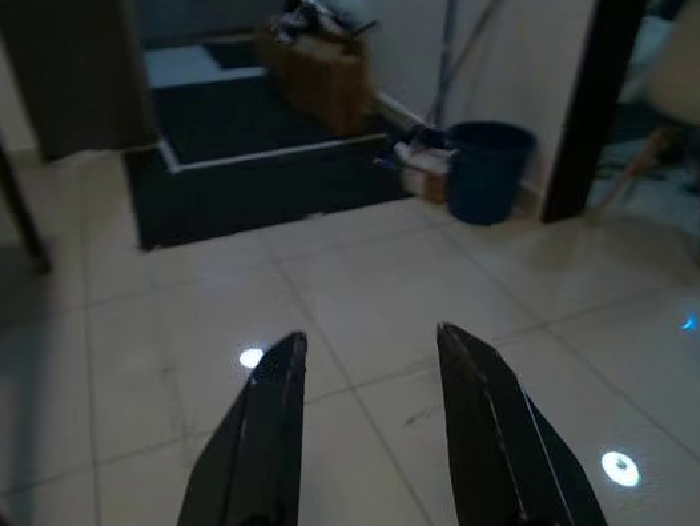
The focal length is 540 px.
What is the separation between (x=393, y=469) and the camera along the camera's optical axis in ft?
3.37

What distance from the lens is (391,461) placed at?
1041 millimetres

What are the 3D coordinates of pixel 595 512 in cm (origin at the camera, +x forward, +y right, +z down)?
(7.1, 3.2, 3.2)

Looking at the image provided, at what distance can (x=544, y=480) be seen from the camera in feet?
0.23

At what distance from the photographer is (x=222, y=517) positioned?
0.216 ft

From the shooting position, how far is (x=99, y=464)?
103.0 centimetres

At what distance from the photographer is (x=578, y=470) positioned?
0.252ft

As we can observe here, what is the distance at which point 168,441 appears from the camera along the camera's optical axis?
3.525ft

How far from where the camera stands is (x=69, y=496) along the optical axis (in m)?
0.98

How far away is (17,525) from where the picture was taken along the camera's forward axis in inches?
36.59
